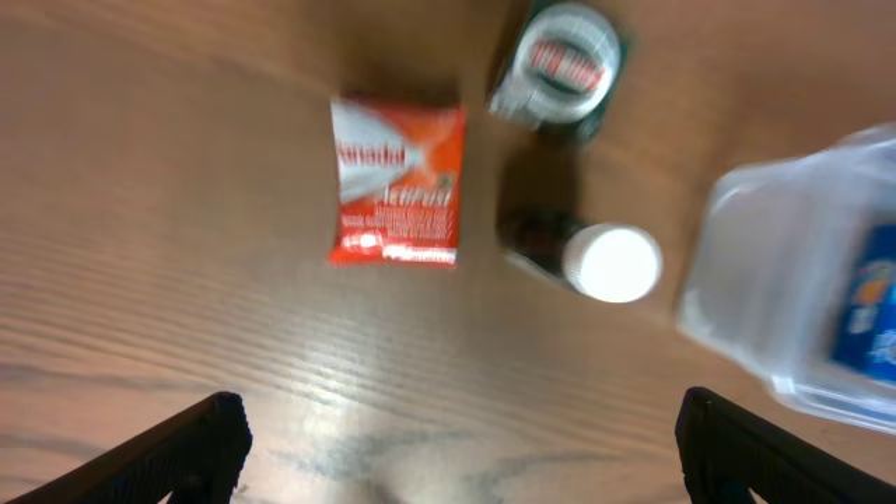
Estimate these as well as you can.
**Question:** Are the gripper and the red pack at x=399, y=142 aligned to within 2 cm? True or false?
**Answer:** false

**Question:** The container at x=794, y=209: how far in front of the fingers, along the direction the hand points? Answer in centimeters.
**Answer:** around 13.5 cm

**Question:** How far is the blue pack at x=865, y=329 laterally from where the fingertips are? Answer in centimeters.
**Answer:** right 26.6 cm

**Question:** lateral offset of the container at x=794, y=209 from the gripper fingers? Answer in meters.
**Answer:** right 0.167 m

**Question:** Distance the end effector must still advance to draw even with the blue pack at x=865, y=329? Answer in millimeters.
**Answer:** around 168 mm

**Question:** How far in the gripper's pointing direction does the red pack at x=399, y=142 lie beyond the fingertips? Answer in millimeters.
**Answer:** around 161 mm

